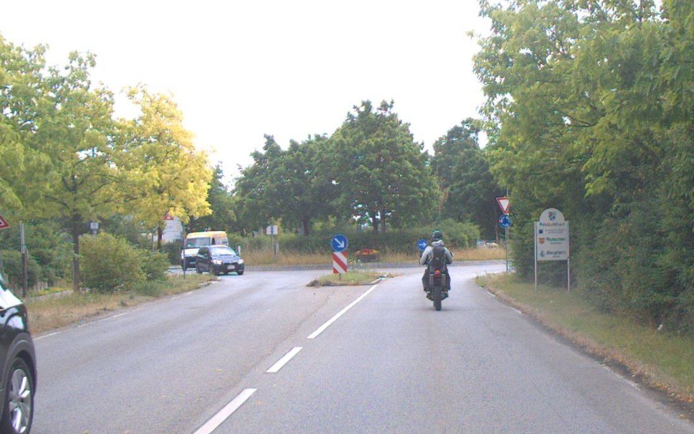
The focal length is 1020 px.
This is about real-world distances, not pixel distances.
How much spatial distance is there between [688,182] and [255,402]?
899 centimetres

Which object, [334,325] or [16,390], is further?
[334,325]

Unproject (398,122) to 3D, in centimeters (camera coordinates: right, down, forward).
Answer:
(326, -567, 6459)

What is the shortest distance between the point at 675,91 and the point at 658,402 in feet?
14.3

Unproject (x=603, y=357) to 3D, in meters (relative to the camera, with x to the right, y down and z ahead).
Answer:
(3.49, 1.83, 13.67)

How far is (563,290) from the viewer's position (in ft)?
104

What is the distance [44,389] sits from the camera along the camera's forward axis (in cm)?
856

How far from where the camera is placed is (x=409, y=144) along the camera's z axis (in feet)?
209

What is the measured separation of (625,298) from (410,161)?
42085 millimetres

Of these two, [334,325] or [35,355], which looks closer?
[35,355]

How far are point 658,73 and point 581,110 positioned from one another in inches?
418

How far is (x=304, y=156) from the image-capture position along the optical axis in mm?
70170

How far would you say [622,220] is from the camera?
71.4 feet

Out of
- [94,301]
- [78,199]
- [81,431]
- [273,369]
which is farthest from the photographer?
[78,199]

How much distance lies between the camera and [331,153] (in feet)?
209

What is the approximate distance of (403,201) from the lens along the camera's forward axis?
2404 inches

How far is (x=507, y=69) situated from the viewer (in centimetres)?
1984

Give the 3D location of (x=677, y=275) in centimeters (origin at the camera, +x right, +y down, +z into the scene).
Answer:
(563, 95, 1704)

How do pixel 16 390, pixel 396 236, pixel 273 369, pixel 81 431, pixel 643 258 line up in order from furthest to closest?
pixel 396 236
pixel 643 258
pixel 273 369
pixel 81 431
pixel 16 390

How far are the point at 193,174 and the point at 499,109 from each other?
19346 millimetres

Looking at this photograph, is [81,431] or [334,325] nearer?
[81,431]

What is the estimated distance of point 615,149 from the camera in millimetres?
22742

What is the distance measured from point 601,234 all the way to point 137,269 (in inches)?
681
